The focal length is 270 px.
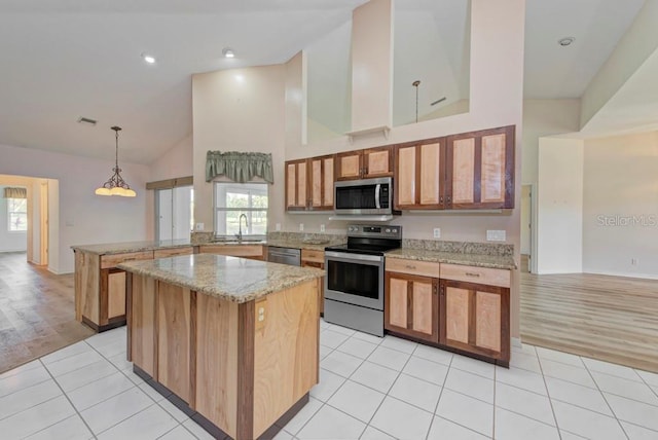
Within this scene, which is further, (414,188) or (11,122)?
(11,122)

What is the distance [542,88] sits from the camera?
5.21 m

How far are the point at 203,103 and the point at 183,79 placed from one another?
0.46 metres

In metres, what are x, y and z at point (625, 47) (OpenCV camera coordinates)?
(3.88, -2.25, 3.54)

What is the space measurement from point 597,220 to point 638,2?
14.2 feet

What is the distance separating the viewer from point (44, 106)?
13.9 feet

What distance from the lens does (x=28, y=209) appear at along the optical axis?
24.5ft

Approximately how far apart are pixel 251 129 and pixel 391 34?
2.44m

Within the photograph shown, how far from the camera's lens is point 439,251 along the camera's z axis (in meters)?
3.07

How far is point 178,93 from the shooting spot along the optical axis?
4.59 metres

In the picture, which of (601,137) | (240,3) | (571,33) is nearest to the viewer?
(240,3)

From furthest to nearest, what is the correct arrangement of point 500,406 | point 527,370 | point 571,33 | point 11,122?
point 11,122 > point 571,33 > point 527,370 > point 500,406

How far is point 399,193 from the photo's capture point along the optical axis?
10.3ft

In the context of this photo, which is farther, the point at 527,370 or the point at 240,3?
the point at 240,3

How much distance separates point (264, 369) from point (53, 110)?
5626 millimetres

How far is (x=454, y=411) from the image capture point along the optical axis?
181 cm

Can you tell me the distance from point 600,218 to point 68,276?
443 inches

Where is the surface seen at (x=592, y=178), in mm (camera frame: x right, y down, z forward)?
(5713, -902, 5852)

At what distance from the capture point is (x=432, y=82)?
477cm

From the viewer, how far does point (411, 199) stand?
3.05m

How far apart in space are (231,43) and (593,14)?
15.0ft

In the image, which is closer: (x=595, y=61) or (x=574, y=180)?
(x=595, y=61)

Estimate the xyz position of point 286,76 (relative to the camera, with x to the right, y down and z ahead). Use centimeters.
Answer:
(-69, -233, 439)
